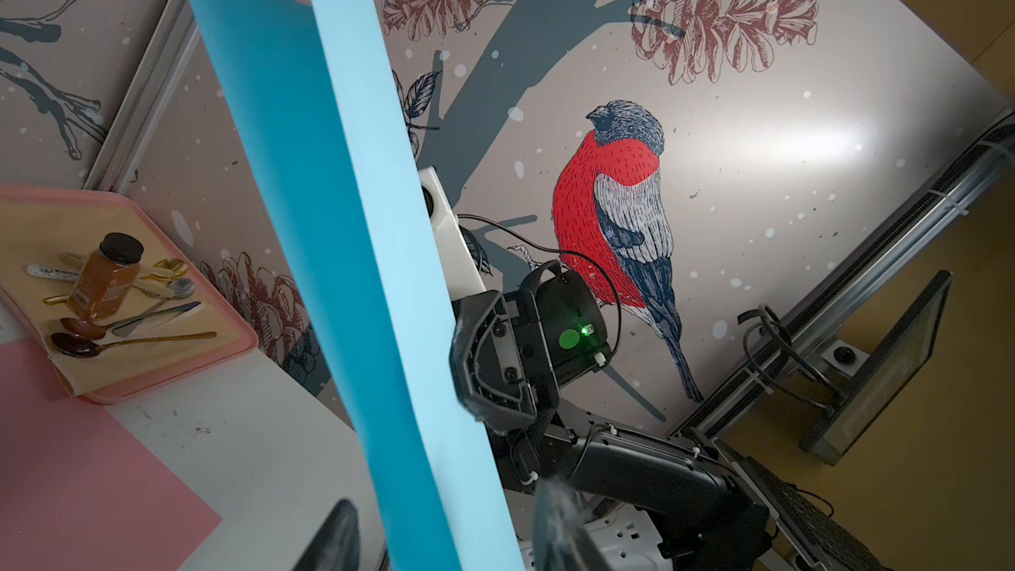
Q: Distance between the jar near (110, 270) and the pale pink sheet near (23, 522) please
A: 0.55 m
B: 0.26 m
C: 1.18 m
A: B: 0.26 m
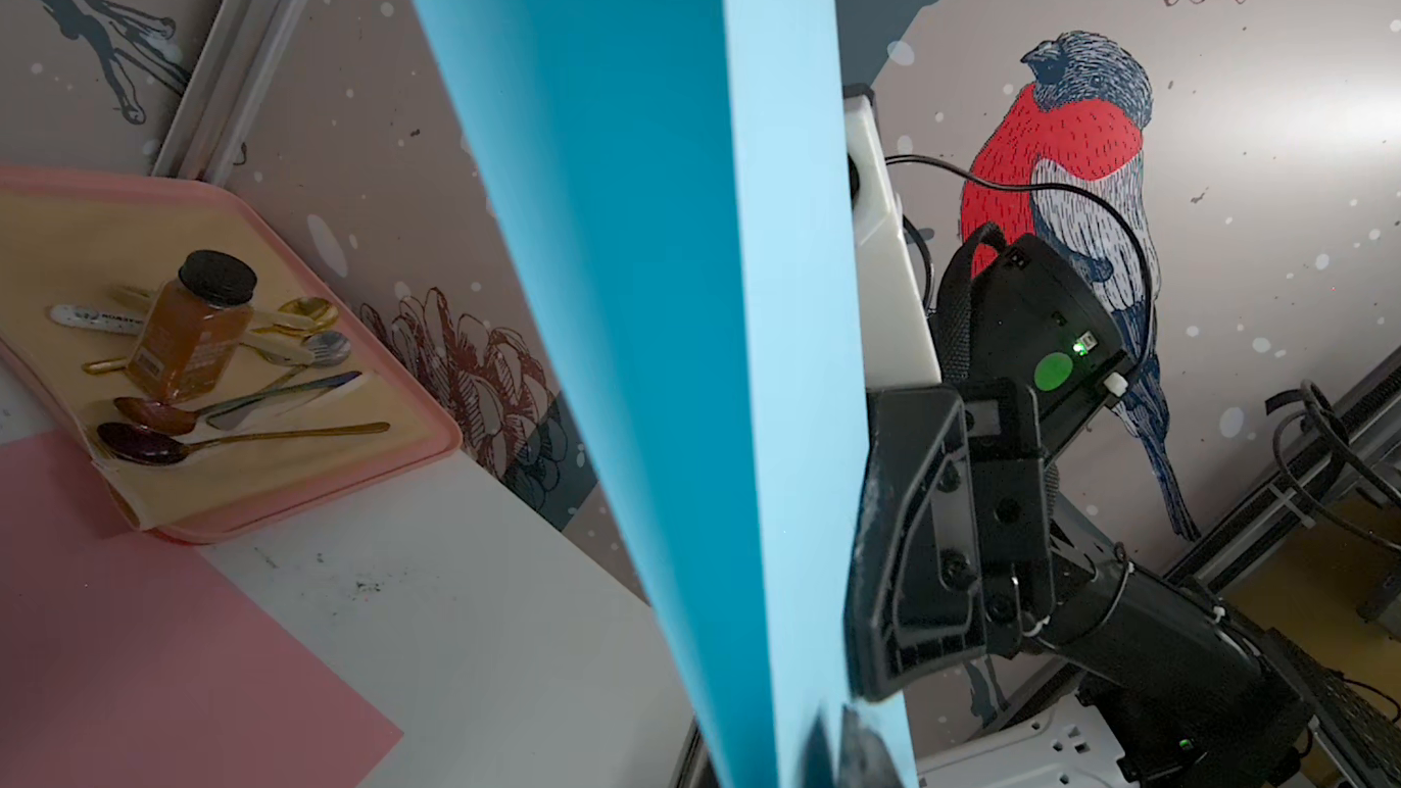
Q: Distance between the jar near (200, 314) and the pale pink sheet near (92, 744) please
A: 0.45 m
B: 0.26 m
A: B: 0.26 m
